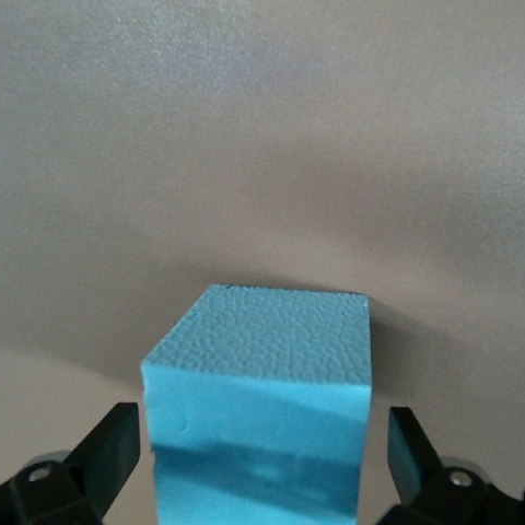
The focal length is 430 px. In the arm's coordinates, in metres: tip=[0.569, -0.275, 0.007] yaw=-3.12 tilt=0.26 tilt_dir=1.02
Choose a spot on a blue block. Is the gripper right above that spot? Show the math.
Blue block: pixel (261, 362)
Where the gripper would land: (270, 406)
Gap right in the image ≈ 0.009 m (measured parallel to the ground, though from here the point appears left of the landing spot)
Gap up in the image ≈ 0.051 m
Image right, in the arm's axes = (cos(yaw), sin(yaw)) = (cos(-3.12), sin(-3.12)) = (-1.000, -0.022)
Image up, in the arm's axes = (-sin(yaw), cos(yaw)) = (0.022, -1.000)
Move = gap right × image right + gap up × image up = 0.009 × (-1.000, -0.022) + 0.051 × (0.022, -1.000) = (-0.008, -0.051) m
Target = tip + move = (0.569, -0.275) + (-0.008, -0.051) = (0.561, -0.326) m
Distance to move = √((-0.008)² + (-0.051)²) = 0.052 m
Lined up (within 0.02 m)? 0.052 ≥ 0.02, so no
